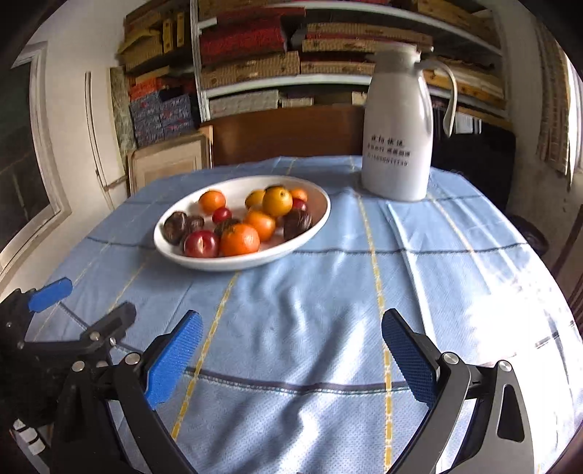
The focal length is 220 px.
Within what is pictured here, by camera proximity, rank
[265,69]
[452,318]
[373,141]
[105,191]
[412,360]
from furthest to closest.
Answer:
[105,191], [265,69], [373,141], [452,318], [412,360]

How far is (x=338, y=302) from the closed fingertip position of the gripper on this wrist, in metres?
0.09

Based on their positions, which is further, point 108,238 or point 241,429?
point 108,238

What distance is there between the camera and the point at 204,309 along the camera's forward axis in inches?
8.36

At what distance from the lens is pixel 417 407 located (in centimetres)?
11.8

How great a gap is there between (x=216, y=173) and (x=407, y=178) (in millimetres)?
487

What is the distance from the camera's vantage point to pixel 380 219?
1.074 ft

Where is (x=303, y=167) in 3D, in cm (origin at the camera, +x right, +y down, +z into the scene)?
(2.5, -20.4, 54.4)

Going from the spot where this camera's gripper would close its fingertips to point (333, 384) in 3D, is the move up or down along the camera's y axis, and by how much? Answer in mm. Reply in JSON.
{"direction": "down", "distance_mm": 66}

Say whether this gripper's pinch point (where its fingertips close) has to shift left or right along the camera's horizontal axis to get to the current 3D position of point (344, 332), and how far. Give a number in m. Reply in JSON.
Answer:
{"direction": "right", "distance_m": 0.043}

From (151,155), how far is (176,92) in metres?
0.49

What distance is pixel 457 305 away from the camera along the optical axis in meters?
0.18

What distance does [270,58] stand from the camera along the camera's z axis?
82.2 centimetres

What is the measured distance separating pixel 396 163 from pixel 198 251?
338mm

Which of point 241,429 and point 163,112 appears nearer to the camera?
point 241,429

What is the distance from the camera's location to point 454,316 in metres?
0.17

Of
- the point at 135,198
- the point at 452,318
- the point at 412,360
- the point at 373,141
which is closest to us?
the point at 412,360

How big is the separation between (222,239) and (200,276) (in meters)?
0.06

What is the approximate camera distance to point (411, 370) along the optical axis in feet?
0.24

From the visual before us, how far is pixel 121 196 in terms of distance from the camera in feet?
3.79

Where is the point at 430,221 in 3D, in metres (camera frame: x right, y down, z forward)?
(0.223, -0.045, 0.315)

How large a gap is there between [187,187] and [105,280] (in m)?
0.34

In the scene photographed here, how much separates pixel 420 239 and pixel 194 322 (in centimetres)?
29.2

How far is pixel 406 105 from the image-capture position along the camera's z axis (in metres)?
0.28

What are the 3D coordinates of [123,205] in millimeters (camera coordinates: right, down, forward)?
(-471, -119, 483)

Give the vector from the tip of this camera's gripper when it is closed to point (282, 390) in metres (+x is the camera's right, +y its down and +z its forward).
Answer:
(-0.010, 0.070, 0.015)
